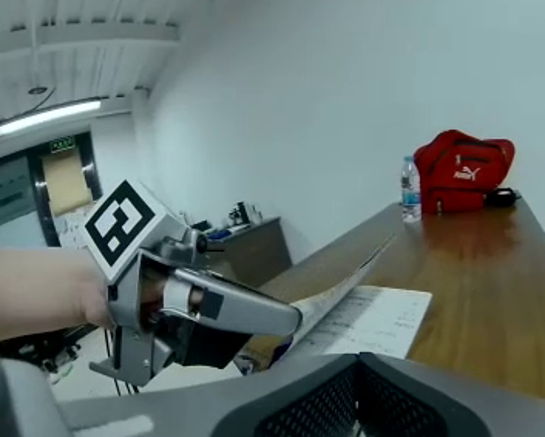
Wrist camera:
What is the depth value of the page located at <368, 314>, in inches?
11.4 in
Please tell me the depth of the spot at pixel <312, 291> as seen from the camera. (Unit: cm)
44.2 cm
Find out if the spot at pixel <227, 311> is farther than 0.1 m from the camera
yes
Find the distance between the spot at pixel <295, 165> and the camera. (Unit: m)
1.461 m
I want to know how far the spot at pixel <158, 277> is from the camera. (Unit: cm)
18.6 cm
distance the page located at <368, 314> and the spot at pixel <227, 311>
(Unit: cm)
20.8 cm
